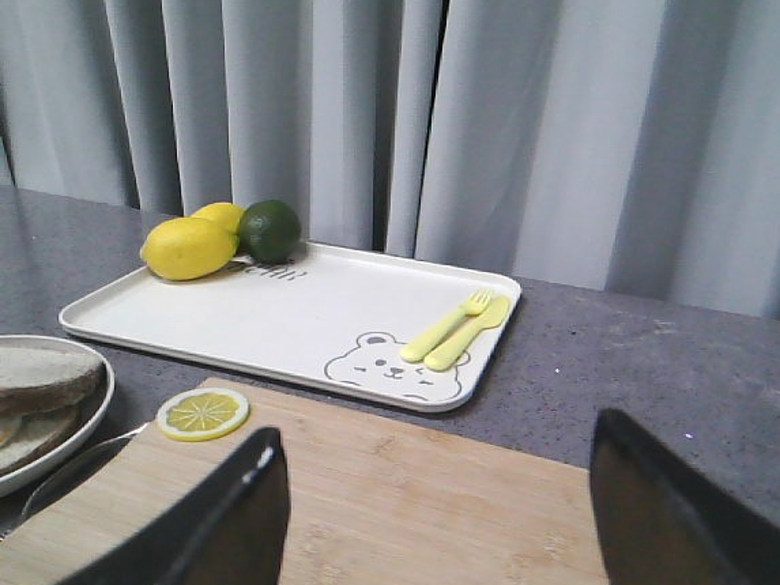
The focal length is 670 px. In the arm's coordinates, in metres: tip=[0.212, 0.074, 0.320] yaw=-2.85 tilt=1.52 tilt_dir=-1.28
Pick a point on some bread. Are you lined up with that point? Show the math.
Bread: at (44, 430)
Where the gripper would land if it went straight down: below the picture
Gap right in the picture: about -0.249 m
Gap up in the picture: about 0.263 m
Picture right, in the arm's axes = (cos(yaw), sin(yaw)) = (cos(-2.85), sin(-2.85)) = (-0.958, -0.287)
Picture up, in the arm's axes = (-sin(yaw), cos(yaw)) = (0.287, -0.958)
Move = gap right * picture right + gap up * picture up = -0.249 * (-0.958, -0.287) + 0.263 * (0.287, -0.958) = (0.314, -0.180) m
New position = tip + move = (0.212, 0.074) + (0.314, -0.180) = (0.526, -0.106) m
Distance to move = sqrt(0.314^2 + (-0.180)^2) = 0.362 m
Lined up (within 0.02 m)? 0.362 >= 0.02, so no
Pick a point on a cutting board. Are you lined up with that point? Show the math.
Cutting board: at (422, 525)
Where the gripper would land if it went straight down: below the picture
Gap right in the picture: about -0.007 m
Gap up in the picture: about 0.199 m
Picture right, in the arm's axes = (cos(yaw), sin(yaw)) = (cos(-2.85), sin(-2.85)) = (-0.958, -0.287)
Picture up, in the arm's axes = (-sin(yaw), cos(yaw)) = (0.287, -0.958)
Move = gap right * picture right + gap up * picture up = -0.007 * (-0.958, -0.287) + 0.199 * (0.287, -0.958) = (0.064, -0.189) m
New position = tip + move = (0.212, 0.074) + (0.064, -0.189) = (0.276, -0.115) m
Distance to move = sqrt(0.064^2 + (-0.189)^2) = 0.200 m
Lined up (within 0.02 m)? 0.200 >= 0.02, so no
